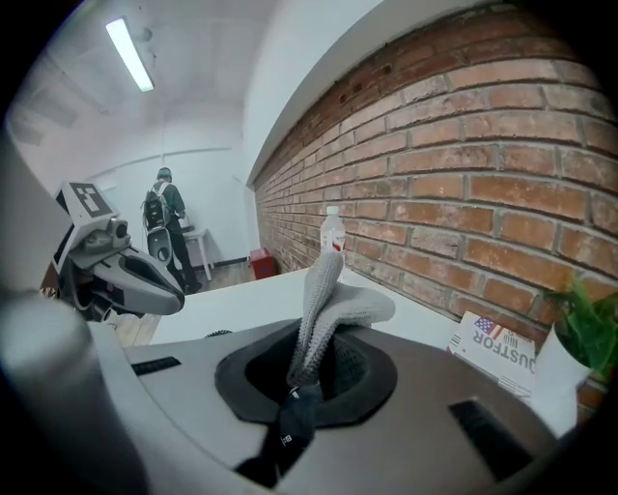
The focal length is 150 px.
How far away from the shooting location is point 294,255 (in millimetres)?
1028

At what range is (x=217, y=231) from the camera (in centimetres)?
236.9

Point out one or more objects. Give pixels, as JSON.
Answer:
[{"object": "person", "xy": [176, 201]}]

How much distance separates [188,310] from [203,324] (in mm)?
86

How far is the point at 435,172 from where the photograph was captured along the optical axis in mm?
227

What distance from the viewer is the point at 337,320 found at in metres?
0.08

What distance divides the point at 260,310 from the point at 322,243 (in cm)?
24.0

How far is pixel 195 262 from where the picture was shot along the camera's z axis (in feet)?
7.42

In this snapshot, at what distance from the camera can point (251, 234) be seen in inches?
102.31

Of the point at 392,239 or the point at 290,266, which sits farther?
the point at 290,266

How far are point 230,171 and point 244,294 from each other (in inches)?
104.51

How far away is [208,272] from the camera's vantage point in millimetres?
1979

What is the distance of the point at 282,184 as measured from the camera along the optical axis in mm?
1048

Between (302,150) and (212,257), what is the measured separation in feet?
8.45

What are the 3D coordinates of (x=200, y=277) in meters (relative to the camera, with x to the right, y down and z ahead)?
(-1.853, 0.522, 2.103)

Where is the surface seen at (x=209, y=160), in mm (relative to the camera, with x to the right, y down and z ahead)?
(-1761, -1501, 2030)

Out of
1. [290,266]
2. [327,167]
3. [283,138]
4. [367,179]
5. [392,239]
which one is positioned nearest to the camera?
[392,239]
